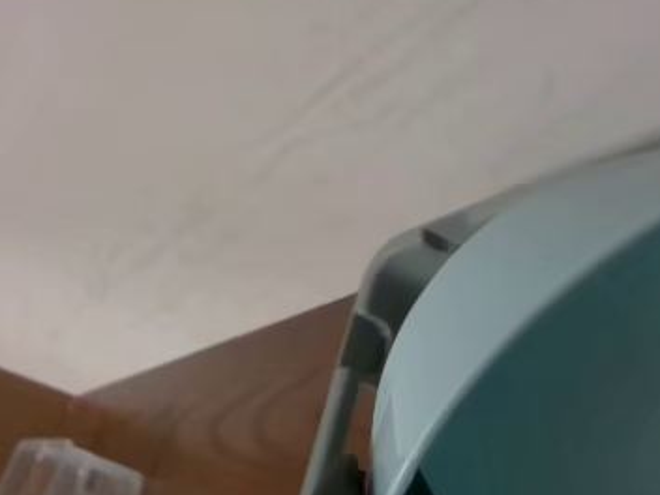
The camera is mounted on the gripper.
measured depth of the surface at (137, 49) - 32.6 cm
the surface at (450, 165) z distance from camera - 34.2 cm
the surface at (222, 220) distance to camera - 45.2 cm
depth reading for the surface at (405, 169) - 35.4 cm
the surface at (137, 49) distance from the surface at (162, 132) - 6.2 cm
the surface at (162, 132) camera range - 37.9 cm
